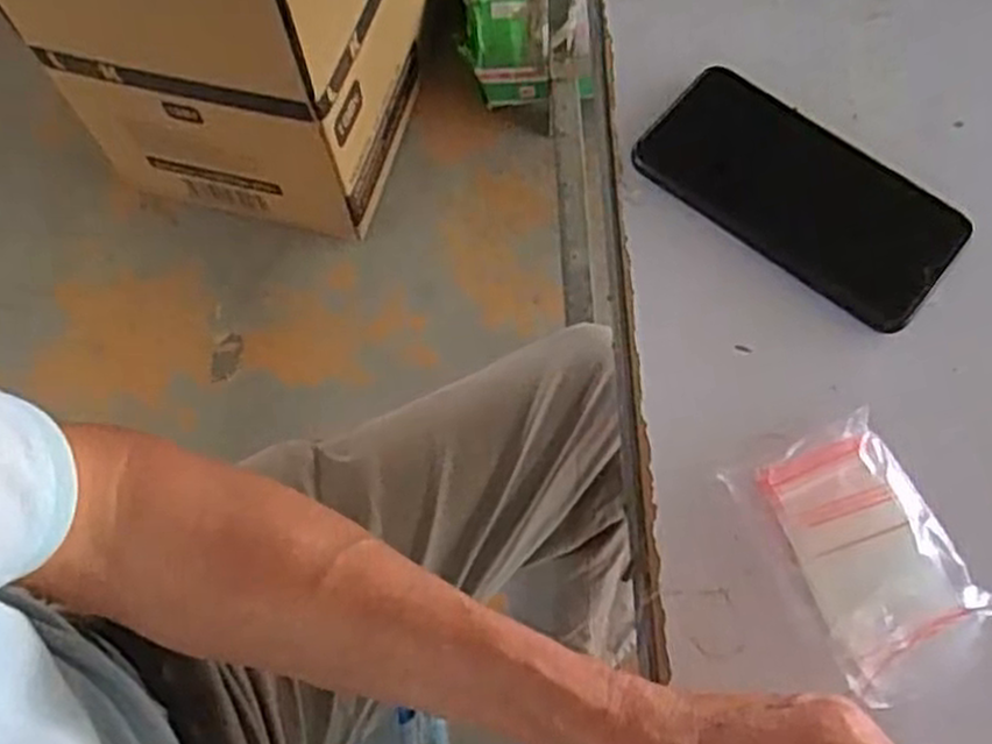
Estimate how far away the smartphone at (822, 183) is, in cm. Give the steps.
Edges: (668, 108), (936, 286)
Real size parallel to the image plane ≈ 16.0 cm
Size in pixels = √((936 - 668)² + (286 - 108)²) = 322 px
Focal length ≈ 890 px
Depth = focal length · real size / size in pixels = 890 · 16.0 / 322 = 44.2 cm
